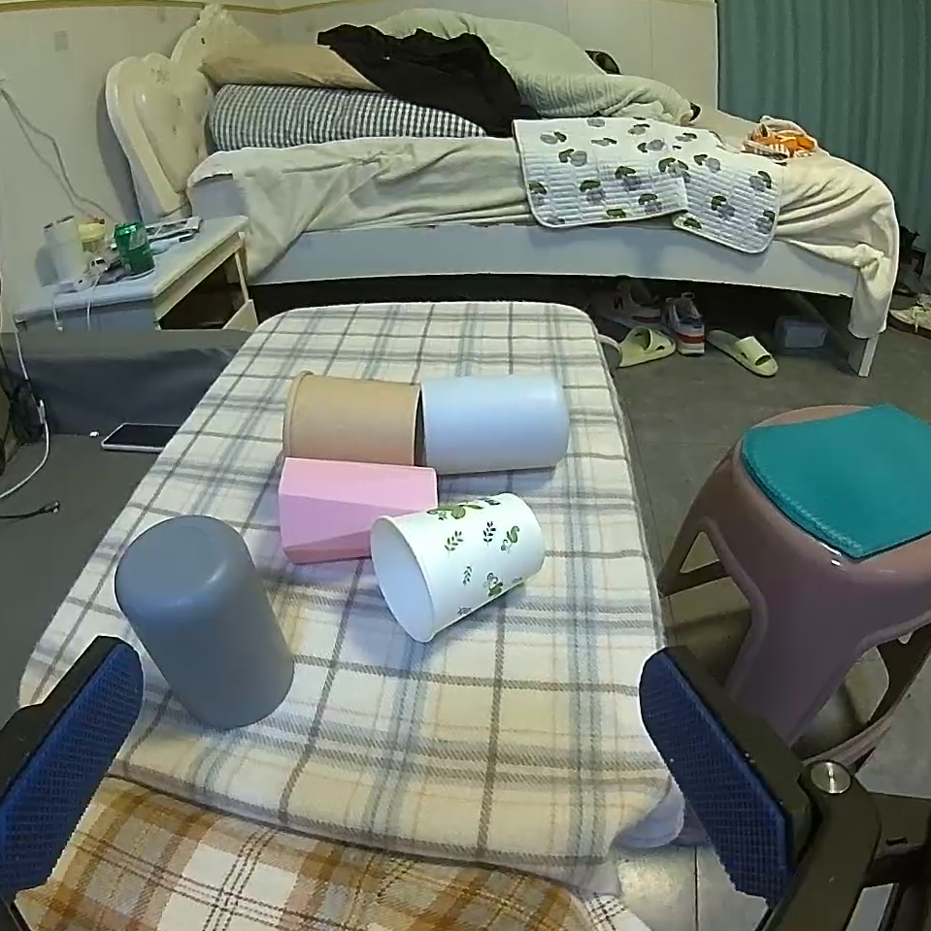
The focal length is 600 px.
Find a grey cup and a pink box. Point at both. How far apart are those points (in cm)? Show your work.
Grey cup: pixel (202, 620), depth ≈ 25.2 cm
Pink box: pixel (350, 503), depth ≈ 35.4 cm
Gap across the image ≈ 7.7 cm
Depth gap = 35.4 - 25.2 = 10.2 cm
Straight-line distance = √(gap across the image² + depth gap²) = √(7.7² + 10.2²) = 12.8 cm
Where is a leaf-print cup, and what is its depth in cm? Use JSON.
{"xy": [455, 564], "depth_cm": 30.3}
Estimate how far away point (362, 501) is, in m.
0.36
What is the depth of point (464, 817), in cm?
24.5
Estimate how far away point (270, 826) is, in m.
0.25
